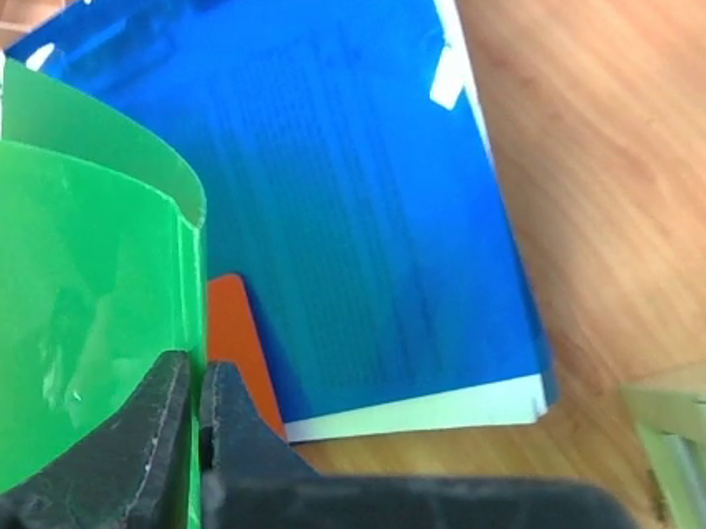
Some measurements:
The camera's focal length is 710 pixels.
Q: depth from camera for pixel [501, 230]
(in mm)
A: 307 mm.
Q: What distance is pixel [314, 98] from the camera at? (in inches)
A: 12.5 in.
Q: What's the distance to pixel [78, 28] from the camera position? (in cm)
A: 34.6 cm.
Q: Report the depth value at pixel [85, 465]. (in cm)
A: 8.2 cm.
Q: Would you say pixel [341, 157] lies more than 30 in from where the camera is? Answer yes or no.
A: No.
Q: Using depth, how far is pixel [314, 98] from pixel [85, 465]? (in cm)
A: 25.7 cm.
